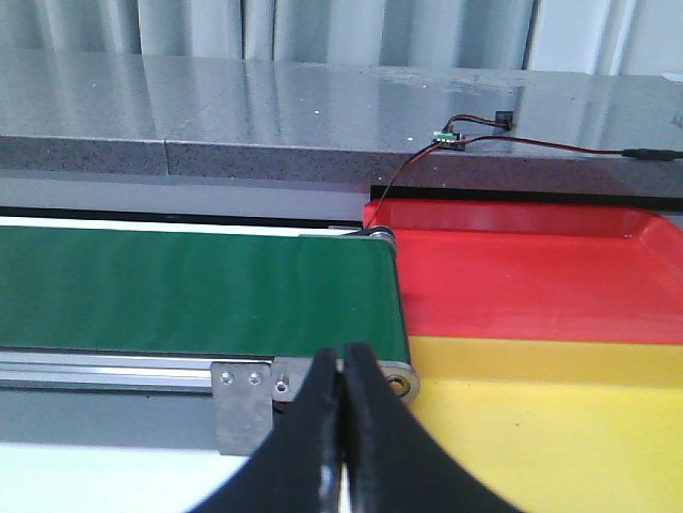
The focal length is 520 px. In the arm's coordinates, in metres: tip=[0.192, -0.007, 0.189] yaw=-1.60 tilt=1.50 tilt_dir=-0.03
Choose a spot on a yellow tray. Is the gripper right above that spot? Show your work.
Yellow tray: at (568, 426)
Spot straight below the gripper: below the image
Error right in the image ≈ 0.143 m
Error up in the image ≈ 0.168 m
Image right, in the arm's axes = (cos(yaw), sin(yaw)) = (cos(-1.60), sin(-1.60)) = (-0.029, -1.000)
Image up, in the arm's axes = (-sin(yaw), cos(yaw)) = (1.000, -0.029)
Move = error right × image right + error up × image up = 0.143 × (-0.029, -1.000) + 0.168 × (1.000, -0.029) = (0.164, -0.148) m
Goal = tip + move = (0.192, -0.007) + (0.164, -0.148) = (0.356, -0.155) m
Distance to move = √(0.164² + (-0.148)²) = 0.221 m
Lined up (within 0.02 m)? 0.221 ≥ 0.02, so no
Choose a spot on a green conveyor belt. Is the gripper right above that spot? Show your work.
Green conveyor belt: at (79, 289)
Spot straight below the gripper: below the image
Error right in the image ≈ -0.173 m
Error up in the image ≈ 0.209 m
Image right, in the arm's axes = (cos(yaw), sin(yaw)) = (cos(-1.60), sin(-1.60)) = (-0.029, -1.000)
Image up, in the arm's axes = (-sin(yaw), cos(yaw)) = (1.000, -0.029)
Move = error right × image right + error up × image up = -0.173 × (-0.029, -1.000) + 0.209 × (1.000, -0.029) = (0.214, 0.167) m
Goal = tip + move = (0.192, -0.007) + (0.214, 0.167) = (0.406, 0.160) m
Distance to move = √(0.214² + 0.167²) = 0.271 m
Lined up (within 0.02 m)? 0.271 ≥ 0.02, so no
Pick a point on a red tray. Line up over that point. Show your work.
Red tray: at (489, 269)
Spot straight below the gripper: below the image
Error right in the image ≈ 0.146 m
Error up in the image ≈ 0.374 m
Image right, in the arm's axes = (cos(yaw), sin(yaw)) = (cos(-1.60), sin(-1.60)) = (-0.029, -1.000)
Image up, in the arm's axes = (-sin(yaw), cos(yaw)) = (1.000, -0.029)
Move = error right × image right + error up × image up = 0.146 × (-0.029, -1.000) + 0.374 × (1.000, -0.029) = (0.370, -0.157) m
Goal = tip + move = (0.192, -0.007) + (0.370, -0.157) = (0.562, -0.164) m
Distance to move = √(0.370² + (-0.157)²) = 0.402 m
Already lined up (within 0.02 m)? 0.402 ≥ 0.02, so no
